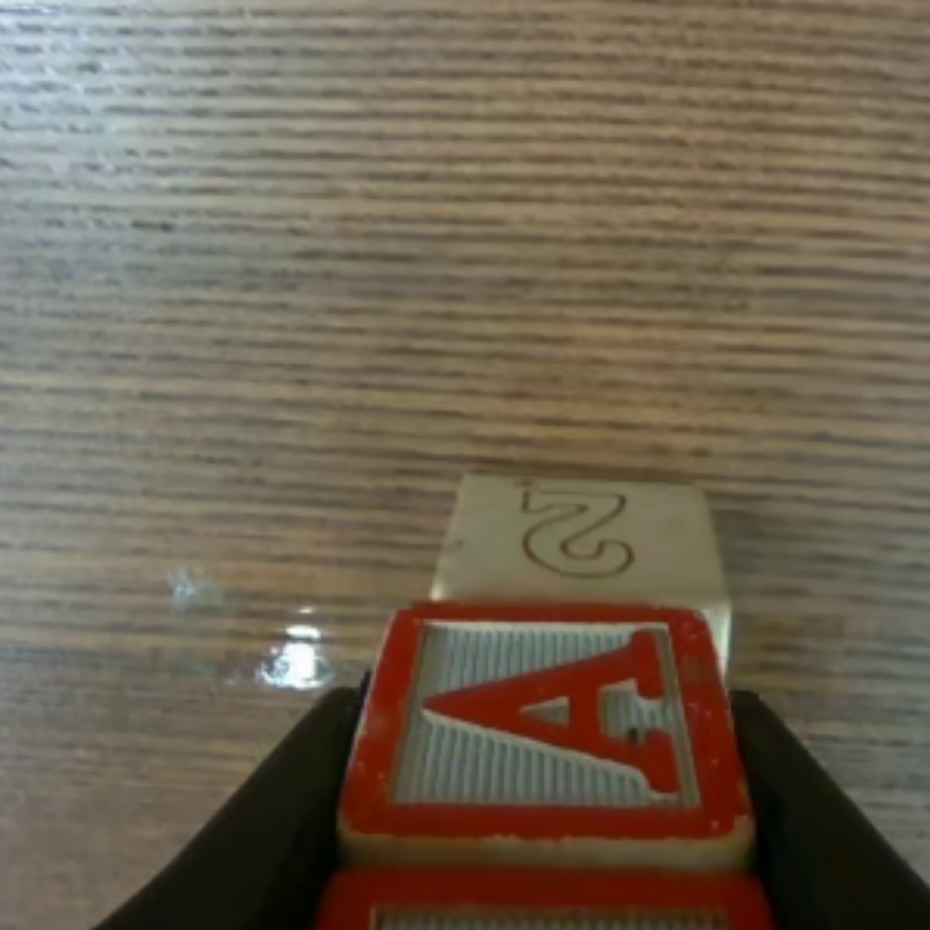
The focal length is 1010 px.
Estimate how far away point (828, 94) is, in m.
0.11
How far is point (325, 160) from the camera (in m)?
0.12
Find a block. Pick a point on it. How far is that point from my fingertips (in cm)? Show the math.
Where the fingertips would meet: at (548, 740), depth ≈ 9.5 cm
Block: at (542, 748), depth ≈ 7.7 cm
Forward = object depth - fingertip depth = 7.7 - 9.5 = -1.8 cm
Right of the fingertips ≈ 0.0 cm
Down from the fingertips ≈ -0.6 cm
Straight-line distance = √(forward² + right² + down²) = √((-1.8)² + 0.0² + (-0.6)²) = 1.9 cm
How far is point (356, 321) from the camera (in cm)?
12.3
